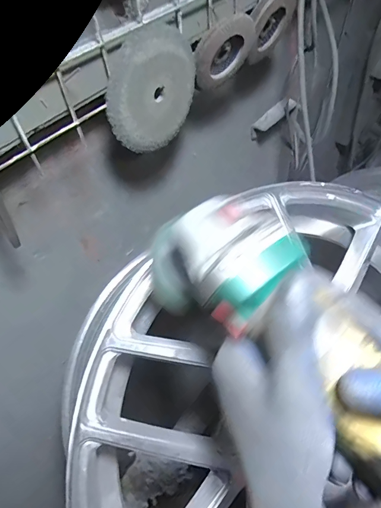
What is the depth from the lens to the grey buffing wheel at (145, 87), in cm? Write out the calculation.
Edge pixels: (161, 22), (140, 152)
Actual size parallel to the image plane ≈ 14.5 cm
Apparent size = sqrt((161 - 140)^2 + (152 - 22)^2) = 132 px
Focal length ≈ 360 px
Distance from the camera = focal length * actual size / apparent size = 360 * 14.5 / 132 = 39.5 cm
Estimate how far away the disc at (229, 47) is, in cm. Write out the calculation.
Edge pixels: (252, 19), (196, 83)
Actual size parallel to the image plane ≈ 10.5 cm
Apparent size = sqrt((252 - 196)^2 + (83 - 19)^2) = 85 px
Distance from the camera = focal length * actual size / apparent size = 360 * 10.5 / 85 = 44.5 cm
